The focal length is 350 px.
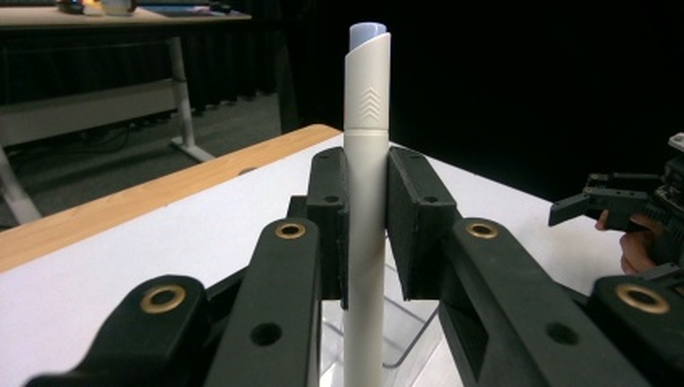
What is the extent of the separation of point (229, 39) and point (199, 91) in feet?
1.32

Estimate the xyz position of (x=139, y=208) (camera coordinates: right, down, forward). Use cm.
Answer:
(-26.2, 1.9, 45.1)

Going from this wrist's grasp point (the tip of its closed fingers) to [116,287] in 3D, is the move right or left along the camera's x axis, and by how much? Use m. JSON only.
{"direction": "left", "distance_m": 0.222}

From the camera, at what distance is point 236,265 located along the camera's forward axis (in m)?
0.37

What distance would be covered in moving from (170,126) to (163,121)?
9.1 centimetres

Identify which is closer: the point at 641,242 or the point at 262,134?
the point at 641,242

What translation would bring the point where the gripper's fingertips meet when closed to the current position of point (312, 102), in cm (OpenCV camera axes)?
(-13.9, -39.6, 139.9)

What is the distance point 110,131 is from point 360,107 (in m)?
2.39

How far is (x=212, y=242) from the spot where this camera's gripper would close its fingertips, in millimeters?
327

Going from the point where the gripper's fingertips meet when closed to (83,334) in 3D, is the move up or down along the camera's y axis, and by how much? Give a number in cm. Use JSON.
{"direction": "down", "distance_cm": 11.4}

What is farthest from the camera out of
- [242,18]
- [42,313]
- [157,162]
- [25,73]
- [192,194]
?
[157,162]

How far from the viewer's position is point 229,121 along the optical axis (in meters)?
2.29

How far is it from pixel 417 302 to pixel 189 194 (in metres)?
0.34

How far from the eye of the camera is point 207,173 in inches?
21.40

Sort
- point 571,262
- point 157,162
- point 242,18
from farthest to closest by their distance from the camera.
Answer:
point 157,162
point 242,18
point 571,262

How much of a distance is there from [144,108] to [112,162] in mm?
347

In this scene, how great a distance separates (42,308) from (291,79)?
4.594ft

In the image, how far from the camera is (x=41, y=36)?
88.6 cm

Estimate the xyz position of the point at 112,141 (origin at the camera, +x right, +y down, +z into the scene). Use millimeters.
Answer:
(-1281, -294, 1936)

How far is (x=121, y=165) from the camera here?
1722 millimetres

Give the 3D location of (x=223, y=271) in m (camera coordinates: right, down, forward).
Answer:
(-0.122, 0.080, 0.359)

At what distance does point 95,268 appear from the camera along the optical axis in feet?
1.13

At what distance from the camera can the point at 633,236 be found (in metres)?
0.34

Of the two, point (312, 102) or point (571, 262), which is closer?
point (571, 262)

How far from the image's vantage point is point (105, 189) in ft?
5.04

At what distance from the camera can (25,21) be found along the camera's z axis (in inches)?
35.05

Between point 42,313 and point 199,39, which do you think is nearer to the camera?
point 42,313
